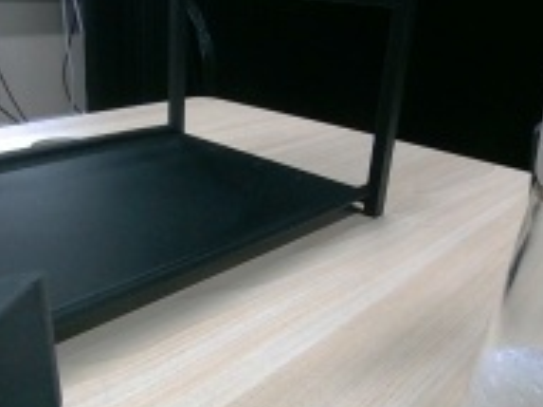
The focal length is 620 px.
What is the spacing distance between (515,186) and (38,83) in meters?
1.656

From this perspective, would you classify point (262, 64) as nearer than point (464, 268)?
No

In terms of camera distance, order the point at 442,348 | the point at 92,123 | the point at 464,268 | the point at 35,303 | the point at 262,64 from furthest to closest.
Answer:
1. the point at 262,64
2. the point at 92,123
3. the point at 464,268
4. the point at 442,348
5. the point at 35,303

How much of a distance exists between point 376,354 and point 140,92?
1.419 metres

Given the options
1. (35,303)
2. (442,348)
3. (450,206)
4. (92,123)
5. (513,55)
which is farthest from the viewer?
(513,55)

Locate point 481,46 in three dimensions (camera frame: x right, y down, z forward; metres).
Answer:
(0.379, -0.280, 1.113)

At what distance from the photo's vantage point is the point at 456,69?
45.30 inches

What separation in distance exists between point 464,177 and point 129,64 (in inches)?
47.69

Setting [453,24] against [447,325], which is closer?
[447,325]

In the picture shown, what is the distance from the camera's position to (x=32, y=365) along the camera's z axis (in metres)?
0.086

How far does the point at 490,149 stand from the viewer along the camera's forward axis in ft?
3.733

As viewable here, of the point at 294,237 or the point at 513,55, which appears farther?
the point at 513,55

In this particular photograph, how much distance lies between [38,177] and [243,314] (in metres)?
0.204

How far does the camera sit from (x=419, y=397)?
0.780ft

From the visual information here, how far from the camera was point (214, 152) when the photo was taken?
49.5cm

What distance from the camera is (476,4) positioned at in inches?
43.50

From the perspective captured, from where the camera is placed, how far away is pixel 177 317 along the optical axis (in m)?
0.282

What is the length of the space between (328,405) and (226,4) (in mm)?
1325

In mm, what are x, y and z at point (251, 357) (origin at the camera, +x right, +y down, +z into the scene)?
(-8, 64, 255)

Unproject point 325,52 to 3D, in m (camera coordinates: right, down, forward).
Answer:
(0.114, -0.313, 1.310)

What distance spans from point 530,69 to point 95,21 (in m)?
0.989

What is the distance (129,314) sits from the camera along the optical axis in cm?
28.1

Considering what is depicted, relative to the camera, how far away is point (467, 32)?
3.686ft
